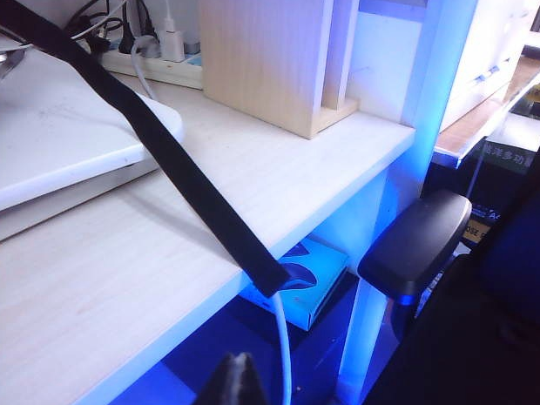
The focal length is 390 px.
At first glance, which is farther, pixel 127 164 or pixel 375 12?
pixel 375 12

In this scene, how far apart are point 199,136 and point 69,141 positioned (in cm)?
16.7

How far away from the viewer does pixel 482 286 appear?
650mm

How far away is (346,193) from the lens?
0.426 m

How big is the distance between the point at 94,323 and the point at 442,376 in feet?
1.498

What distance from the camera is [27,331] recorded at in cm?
26.1

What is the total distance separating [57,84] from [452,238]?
1.655ft

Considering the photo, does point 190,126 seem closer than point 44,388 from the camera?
No

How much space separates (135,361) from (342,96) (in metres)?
0.421

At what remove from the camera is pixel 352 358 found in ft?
2.851

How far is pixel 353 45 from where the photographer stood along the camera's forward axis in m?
0.550

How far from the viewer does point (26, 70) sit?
0.484 meters

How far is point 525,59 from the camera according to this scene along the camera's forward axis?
39.42 inches

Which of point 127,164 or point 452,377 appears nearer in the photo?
point 127,164

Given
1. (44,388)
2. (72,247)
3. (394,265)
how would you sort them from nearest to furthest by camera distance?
1. (44,388)
2. (72,247)
3. (394,265)

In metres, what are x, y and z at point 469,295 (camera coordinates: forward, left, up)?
(0.644, -0.328, -0.153)

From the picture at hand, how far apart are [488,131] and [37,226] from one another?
2.122 ft

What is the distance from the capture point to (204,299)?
290 millimetres

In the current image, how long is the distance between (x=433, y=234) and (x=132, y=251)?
14.10 inches

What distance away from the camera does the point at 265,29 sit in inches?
19.27

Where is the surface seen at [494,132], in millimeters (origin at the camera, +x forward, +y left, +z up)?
(1078, -615, 191)

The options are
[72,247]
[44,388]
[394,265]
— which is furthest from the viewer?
[394,265]

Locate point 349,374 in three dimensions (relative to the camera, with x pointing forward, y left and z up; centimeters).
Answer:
(90.6, -18.3, -39.7)
